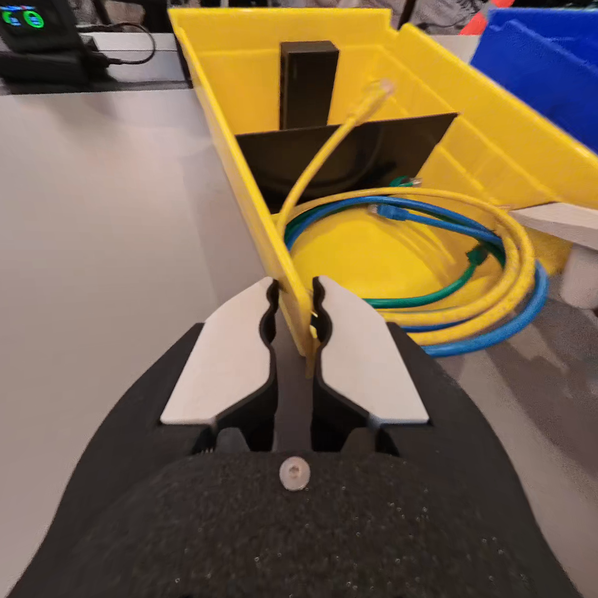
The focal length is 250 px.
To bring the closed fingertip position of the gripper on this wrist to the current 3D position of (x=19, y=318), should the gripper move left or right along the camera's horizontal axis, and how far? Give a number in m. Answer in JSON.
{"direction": "left", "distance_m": 0.196}

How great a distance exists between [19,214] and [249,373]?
0.287 metres

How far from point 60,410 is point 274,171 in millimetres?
217

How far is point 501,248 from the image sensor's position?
17.9cm

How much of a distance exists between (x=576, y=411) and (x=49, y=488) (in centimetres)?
34.1

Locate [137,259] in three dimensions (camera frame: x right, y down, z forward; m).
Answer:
(-0.134, -0.033, 0.208)

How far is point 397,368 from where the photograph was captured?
75 millimetres

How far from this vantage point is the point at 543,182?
0.577 feet

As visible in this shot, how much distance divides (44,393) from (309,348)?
0.561 feet

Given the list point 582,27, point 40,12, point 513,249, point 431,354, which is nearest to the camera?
point 431,354

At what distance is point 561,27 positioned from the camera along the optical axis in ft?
1.081

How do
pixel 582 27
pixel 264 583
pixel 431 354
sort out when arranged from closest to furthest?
pixel 264 583, pixel 431 354, pixel 582 27

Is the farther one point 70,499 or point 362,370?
point 362,370

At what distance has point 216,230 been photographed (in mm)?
231

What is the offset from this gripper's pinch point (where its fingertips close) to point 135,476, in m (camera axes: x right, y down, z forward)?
(-0.032, 0.047, -0.091)

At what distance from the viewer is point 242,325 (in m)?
0.092

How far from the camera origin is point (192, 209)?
0.786 ft

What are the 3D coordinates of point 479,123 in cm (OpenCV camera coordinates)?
(14.5, -14.1, 20.2)

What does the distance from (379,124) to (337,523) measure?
23.8 centimetres

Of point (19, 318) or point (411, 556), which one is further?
point (19, 318)

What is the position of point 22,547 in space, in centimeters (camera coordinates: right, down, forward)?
(-13.8, 12.4, 12.5)

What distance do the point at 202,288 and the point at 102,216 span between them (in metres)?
0.121

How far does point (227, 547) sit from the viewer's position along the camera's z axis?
4.0 cm

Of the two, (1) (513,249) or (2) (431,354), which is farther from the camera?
(1) (513,249)

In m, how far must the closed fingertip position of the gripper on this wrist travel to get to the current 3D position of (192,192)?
0.178

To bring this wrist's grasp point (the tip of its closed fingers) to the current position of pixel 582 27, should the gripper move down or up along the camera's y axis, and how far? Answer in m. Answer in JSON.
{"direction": "up", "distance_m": 0.353}

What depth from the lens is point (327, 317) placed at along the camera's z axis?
0.096 metres
